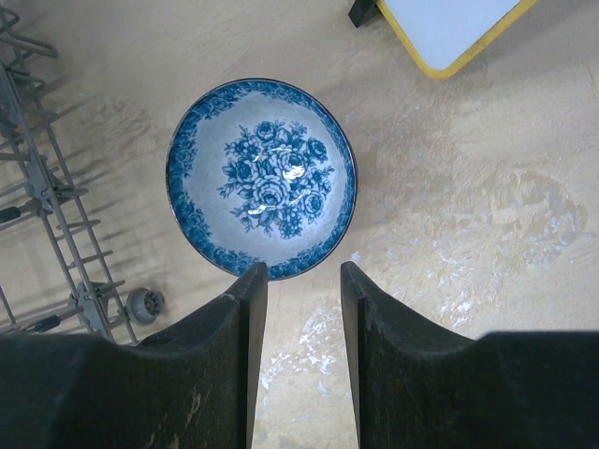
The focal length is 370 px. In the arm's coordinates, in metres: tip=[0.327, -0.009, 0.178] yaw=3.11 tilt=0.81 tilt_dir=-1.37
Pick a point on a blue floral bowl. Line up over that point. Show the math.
Blue floral bowl: pixel (261, 180)
Spot straight below the gripper: (330, 244)
Offset right in the picture ≈ -0.055 m
Offset up in the picture ≈ 0.038 m
Picture right, in the arm's axes = (cos(yaw), sin(yaw)) = (cos(3.11), sin(3.11)) = (-1.000, 0.032)
Picture up, in the arm's axes = (-sin(yaw), cos(yaw)) = (-0.032, -1.000)
Move = offset right · picture right + offset up · picture up = -0.055 · (-1.000, 0.032) + 0.038 · (-0.032, -1.000) = (0.054, -0.040) m
Target = tip + move = (0.327, -0.009) + (0.054, -0.040) = (0.381, -0.049) m
Distance to move = √(0.054² + (-0.040)²) = 0.067 m
Lined up before the move (within 0.02 m)? 0.067 ≥ 0.02, so no
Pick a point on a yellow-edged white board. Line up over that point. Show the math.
Yellow-edged white board: pixel (449, 28)
Spot straight below the gripper: (330, 244)
Offset right in the picture ≈ 0.068 m
Offset up in the picture ≈ 0.132 m
Picture right, in the arm's axes = (cos(yaw), sin(yaw)) = (cos(3.11), sin(3.11)) = (-1.000, 0.032)
Picture up, in the arm's axes = (-sin(yaw), cos(yaw)) = (-0.032, -1.000)
Move = offset right · picture right + offset up · picture up = 0.068 · (-1.000, 0.032) + 0.132 · (-0.032, -1.000) = (-0.072, -0.130) m
Target = tip + move = (0.327, -0.009) + (-0.072, -0.130) = (0.255, -0.139) m
Distance to move = √((-0.072)² + (-0.130)²) = 0.149 m
Lined up before the move (within 0.02 m)? 0.149 ≥ 0.02, so no
